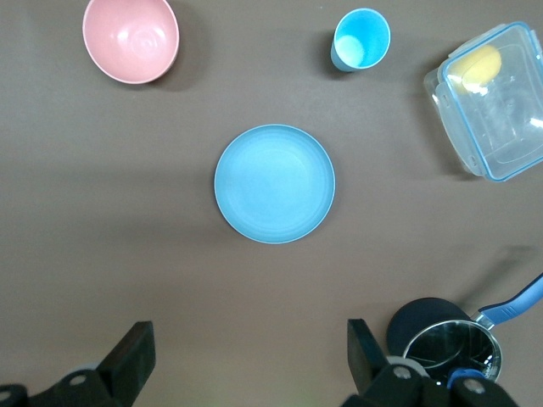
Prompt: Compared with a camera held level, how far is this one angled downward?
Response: 78°.

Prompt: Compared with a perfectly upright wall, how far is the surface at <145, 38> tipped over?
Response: 85°.

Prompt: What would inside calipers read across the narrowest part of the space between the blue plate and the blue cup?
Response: 0.11 m.

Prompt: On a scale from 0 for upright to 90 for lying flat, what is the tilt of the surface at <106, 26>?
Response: 48°.

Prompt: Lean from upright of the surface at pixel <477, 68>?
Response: 75°.

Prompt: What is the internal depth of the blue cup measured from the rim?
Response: 0.06 m.

